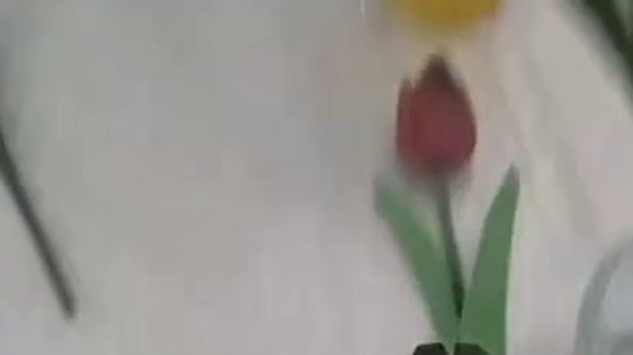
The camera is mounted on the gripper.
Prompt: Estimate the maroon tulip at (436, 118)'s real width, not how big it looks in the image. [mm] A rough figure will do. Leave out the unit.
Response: 33

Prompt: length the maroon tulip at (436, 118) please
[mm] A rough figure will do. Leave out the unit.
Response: 52

